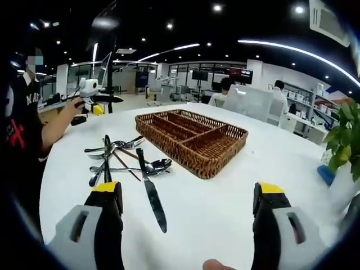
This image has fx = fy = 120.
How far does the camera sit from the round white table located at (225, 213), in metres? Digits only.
0.158
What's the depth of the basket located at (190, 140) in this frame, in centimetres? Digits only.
30.2
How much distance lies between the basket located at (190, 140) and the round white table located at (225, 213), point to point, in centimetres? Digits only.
19.2
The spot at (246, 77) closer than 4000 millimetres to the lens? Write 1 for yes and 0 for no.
1
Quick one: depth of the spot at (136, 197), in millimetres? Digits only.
173
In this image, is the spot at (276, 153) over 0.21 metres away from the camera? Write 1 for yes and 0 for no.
1
